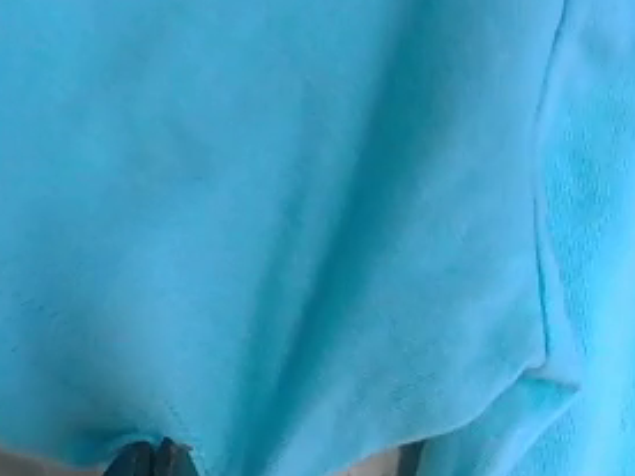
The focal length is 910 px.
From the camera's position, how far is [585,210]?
0.164 meters

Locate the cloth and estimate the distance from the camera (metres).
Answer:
(125,86), 0.138 metres

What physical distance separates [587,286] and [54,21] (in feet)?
0.331

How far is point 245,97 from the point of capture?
0.475 feet

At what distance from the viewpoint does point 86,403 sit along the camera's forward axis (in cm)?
14.5

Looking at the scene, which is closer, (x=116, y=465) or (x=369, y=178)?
(x=116, y=465)

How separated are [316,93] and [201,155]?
0.068 ft

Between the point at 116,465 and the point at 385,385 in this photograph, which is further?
the point at 385,385

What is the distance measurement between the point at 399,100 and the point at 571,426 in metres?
0.071

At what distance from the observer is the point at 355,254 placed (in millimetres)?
153

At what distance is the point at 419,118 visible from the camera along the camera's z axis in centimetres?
15.0

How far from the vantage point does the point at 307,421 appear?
0.512ft

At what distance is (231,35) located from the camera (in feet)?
0.466

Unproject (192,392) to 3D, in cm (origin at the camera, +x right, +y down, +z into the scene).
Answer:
(-2.1, 2.6, 14.9)

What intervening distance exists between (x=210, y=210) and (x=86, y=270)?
0.022 metres

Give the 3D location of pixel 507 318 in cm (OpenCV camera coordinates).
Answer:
(3.2, 1.4, 16.1)

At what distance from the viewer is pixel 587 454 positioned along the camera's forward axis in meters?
0.177
